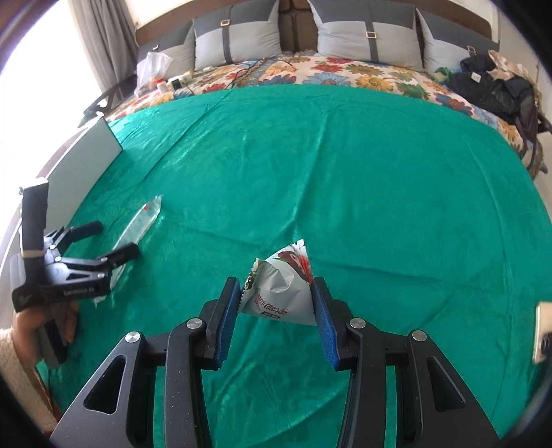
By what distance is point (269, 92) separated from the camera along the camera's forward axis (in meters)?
0.370

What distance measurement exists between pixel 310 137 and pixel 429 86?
733 mm

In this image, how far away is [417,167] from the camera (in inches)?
7.91

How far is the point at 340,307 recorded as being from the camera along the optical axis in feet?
0.283

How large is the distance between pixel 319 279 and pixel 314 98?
346mm

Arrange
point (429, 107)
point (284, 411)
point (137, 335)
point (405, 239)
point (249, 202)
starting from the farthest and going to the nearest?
point (429, 107)
point (249, 202)
point (405, 239)
point (284, 411)
point (137, 335)

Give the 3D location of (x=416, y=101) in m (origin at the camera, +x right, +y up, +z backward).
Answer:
(0.290, 0.256, -0.299)

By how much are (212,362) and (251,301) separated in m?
0.051

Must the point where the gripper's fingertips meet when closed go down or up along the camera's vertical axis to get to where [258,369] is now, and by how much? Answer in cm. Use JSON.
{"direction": "down", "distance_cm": 6.2}

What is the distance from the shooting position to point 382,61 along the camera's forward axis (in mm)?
678

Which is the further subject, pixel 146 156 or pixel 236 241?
pixel 146 156

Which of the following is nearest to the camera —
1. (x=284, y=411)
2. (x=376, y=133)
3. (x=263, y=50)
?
(x=284, y=411)

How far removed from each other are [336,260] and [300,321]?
67 millimetres

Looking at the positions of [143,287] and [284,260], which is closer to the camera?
[284,260]

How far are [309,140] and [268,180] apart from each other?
8.6cm

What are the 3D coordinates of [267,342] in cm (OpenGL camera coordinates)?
(-0.4, -8.0, -13.5)

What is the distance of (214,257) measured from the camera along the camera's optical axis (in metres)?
0.180

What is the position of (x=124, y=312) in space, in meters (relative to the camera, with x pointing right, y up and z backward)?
(-0.146, -0.083, -0.161)

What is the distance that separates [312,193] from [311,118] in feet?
0.518

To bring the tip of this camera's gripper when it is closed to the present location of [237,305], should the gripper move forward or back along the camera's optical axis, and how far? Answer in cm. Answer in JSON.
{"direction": "back", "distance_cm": 2.5}

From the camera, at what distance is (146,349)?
6.2 centimetres

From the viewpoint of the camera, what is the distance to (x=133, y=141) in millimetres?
378

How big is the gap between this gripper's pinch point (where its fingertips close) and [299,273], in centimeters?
2.4

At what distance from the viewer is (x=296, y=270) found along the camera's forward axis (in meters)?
0.115

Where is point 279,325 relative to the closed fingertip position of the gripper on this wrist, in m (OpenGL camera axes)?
(0.004, -0.033, -0.011)

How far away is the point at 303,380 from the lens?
11.5 centimetres
